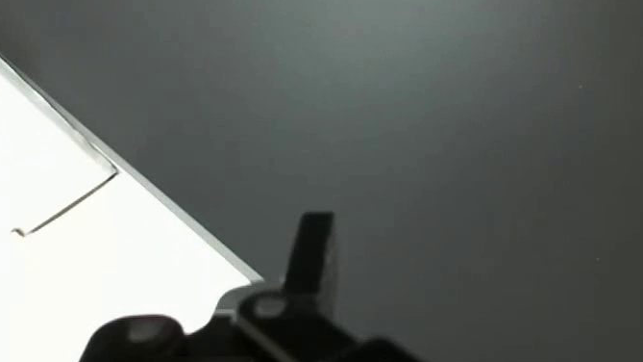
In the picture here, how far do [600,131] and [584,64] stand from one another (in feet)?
0.15

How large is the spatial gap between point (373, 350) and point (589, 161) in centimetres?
38.6

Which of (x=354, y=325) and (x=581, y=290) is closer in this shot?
(x=581, y=290)

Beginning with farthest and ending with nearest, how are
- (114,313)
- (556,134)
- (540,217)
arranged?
(114,313) > (540,217) > (556,134)

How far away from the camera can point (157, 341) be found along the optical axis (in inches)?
4.24

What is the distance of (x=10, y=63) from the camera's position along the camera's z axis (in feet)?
1.89

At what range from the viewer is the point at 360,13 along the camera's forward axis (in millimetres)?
457

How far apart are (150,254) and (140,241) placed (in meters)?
0.01

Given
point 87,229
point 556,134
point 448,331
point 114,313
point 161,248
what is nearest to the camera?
point 556,134

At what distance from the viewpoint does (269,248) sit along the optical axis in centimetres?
56.7

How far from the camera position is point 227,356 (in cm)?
11.4

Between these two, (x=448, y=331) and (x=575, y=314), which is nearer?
(x=575, y=314)

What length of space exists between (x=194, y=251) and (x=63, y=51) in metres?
0.19

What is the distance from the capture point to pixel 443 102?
46.2 centimetres

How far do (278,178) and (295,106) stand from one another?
2.43 inches

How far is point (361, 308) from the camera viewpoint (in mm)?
559

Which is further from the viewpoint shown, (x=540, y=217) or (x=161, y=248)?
(x=161, y=248)

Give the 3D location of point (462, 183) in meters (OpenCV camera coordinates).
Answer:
(0.098, 0.002, 0.482)

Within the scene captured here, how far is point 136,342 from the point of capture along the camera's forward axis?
0.11 m

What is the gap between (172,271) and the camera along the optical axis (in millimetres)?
622

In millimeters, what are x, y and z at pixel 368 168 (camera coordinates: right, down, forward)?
(34, -9, 503)

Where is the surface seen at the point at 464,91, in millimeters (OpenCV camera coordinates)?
(94, -58, 454)

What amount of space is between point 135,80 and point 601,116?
0.34 meters
